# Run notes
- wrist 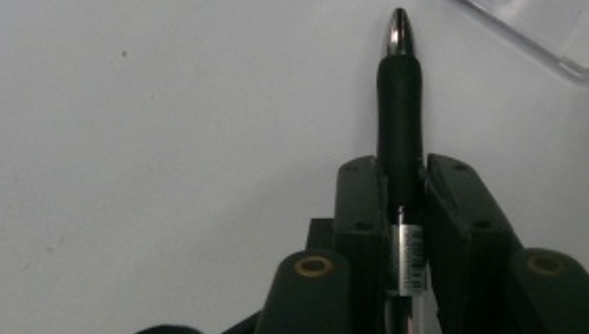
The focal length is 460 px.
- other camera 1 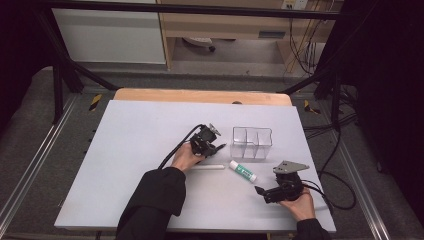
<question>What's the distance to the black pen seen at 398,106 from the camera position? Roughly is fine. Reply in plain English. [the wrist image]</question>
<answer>The z-distance from the camera to the black pen seen at 398,106 is 0.09 metres.</answer>
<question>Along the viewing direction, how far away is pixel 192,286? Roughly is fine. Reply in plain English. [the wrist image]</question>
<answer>Pixel 192,286 has a depth from the camera of 0.11 metres.</answer>
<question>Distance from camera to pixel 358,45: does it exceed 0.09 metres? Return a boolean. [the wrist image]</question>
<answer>true</answer>
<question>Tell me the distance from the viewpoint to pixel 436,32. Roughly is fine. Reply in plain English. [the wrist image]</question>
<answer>The distance from the camera to pixel 436,32 is 0.12 metres.</answer>
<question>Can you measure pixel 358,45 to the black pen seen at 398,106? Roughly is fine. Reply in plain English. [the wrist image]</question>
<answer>The 3D distance between pixel 358,45 and the black pen seen at 398,106 comes to 0.04 metres.</answer>
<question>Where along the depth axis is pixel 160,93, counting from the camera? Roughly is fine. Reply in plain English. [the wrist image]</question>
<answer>The distance between the lens and pixel 160,93 is 0.13 metres.</answer>
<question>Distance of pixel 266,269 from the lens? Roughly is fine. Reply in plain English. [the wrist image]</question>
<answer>In camera coordinates, pixel 266,269 has a depth of 0.11 metres.</answer>
